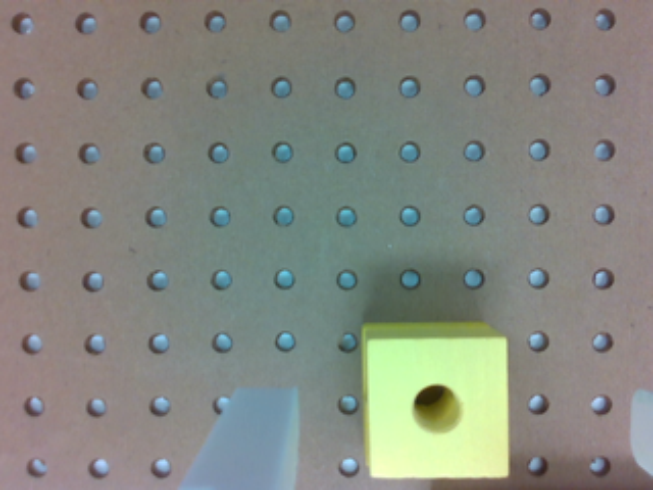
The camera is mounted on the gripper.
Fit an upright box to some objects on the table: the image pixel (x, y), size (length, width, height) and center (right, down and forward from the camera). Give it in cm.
1. yellow block with hole: [435, 395], [5.1, 5.0, 3.1], [3.8, 5.5, 23.6] cm

